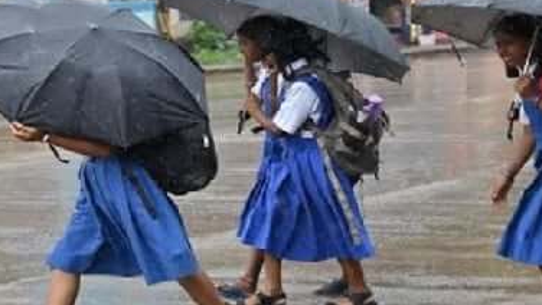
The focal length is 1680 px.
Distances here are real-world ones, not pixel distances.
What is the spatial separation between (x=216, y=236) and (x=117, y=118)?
457cm

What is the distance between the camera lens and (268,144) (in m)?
7.99

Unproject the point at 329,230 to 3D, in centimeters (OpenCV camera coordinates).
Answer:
(27, 37, 787)

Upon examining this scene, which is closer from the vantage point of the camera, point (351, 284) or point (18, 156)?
point (351, 284)

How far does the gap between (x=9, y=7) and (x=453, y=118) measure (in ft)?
45.5

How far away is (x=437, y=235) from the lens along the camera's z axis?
35.6ft

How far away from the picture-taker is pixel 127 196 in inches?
268

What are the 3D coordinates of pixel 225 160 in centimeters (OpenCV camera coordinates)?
(-44, 8, 1616)

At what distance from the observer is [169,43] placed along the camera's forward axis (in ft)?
22.8

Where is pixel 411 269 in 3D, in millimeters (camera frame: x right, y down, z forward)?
(798, 667, 9532)

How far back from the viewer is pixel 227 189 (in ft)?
45.0

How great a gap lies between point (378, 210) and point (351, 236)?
14.2 feet

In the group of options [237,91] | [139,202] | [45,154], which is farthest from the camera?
[237,91]

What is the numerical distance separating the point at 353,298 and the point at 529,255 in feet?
3.73

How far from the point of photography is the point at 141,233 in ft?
22.3

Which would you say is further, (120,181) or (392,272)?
(392,272)

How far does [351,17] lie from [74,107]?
188cm

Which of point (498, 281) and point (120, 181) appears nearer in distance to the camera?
point (120, 181)

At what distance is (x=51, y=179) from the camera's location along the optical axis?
1505cm

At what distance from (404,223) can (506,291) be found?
2762 millimetres

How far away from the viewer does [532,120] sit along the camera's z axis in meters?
7.38

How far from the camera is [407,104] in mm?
23296

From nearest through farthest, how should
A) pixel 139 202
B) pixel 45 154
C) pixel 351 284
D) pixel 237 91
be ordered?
1. pixel 139 202
2. pixel 351 284
3. pixel 45 154
4. pixel 237 91
